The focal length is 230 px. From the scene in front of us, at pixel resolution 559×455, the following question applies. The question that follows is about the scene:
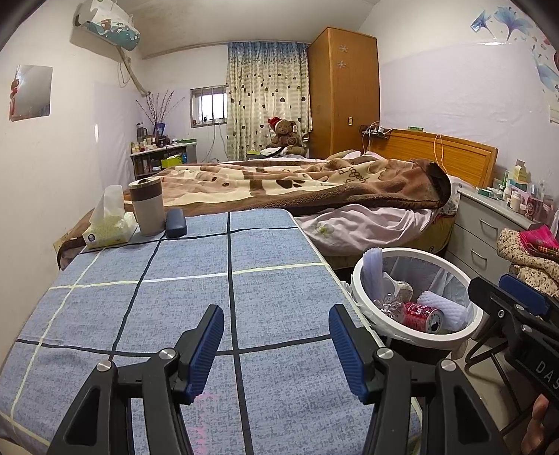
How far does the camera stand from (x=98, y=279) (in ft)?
1.06

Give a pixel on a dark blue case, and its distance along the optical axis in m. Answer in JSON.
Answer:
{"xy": [175, 223], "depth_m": 0.503}

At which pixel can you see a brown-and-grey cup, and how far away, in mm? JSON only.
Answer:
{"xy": [147, 206], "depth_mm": 473}

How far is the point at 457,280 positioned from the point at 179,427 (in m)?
0.46

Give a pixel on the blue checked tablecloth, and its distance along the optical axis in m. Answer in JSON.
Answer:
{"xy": [192, 294], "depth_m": 0.308}

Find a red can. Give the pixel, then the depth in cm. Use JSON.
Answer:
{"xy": [423, 315], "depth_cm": 28.9}

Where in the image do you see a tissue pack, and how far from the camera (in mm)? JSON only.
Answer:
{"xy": [108, 226], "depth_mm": 439}

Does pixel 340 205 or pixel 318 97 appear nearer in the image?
pixel 340 205

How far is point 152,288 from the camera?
315mm

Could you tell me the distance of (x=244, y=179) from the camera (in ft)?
3.98

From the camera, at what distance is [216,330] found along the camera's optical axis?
0.321ft

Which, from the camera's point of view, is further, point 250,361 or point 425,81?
point 425,81

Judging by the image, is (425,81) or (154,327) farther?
(425,81)

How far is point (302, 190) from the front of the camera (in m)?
1.00

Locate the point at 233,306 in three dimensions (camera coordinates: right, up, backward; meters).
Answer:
(-0.062, -0.104, -0.289)

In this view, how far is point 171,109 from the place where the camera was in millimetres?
2357

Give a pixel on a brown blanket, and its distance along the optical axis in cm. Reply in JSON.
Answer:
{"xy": [299, 186], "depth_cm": 107.2}

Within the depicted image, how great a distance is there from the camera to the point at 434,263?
37.4cm

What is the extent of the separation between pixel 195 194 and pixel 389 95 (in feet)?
6.65

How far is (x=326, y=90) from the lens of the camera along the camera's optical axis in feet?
6.54

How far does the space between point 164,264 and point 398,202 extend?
83.5 cm

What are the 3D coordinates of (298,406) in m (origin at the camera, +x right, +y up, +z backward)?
(0.018, -0.159, -0.158)

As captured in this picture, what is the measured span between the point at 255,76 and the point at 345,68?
1109mm
